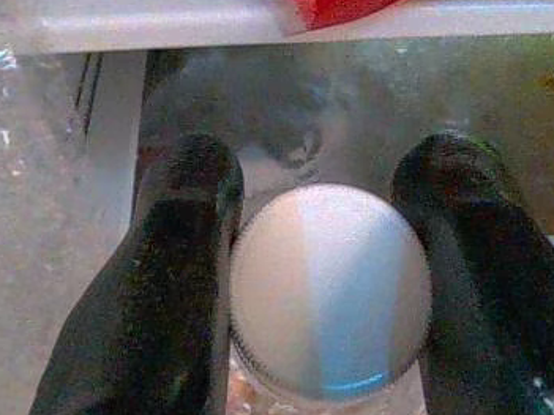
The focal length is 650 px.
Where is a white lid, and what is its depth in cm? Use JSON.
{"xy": [329, 281], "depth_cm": 7.8}
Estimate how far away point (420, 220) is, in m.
0.085
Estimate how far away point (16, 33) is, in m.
0.130
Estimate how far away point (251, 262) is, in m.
0.079
